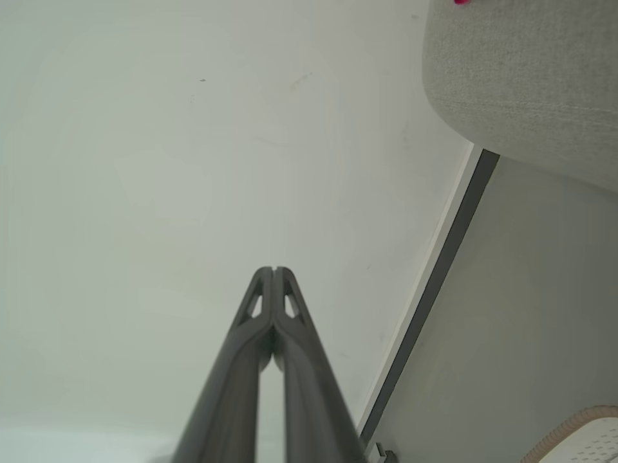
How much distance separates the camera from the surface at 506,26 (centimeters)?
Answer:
22.4 centimeters
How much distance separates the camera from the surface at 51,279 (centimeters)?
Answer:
63.7 centimeters
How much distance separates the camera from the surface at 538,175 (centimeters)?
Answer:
59.4 centimeters
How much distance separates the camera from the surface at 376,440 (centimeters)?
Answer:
98.0 centimeters
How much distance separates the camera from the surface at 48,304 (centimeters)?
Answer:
65.8 centimeters
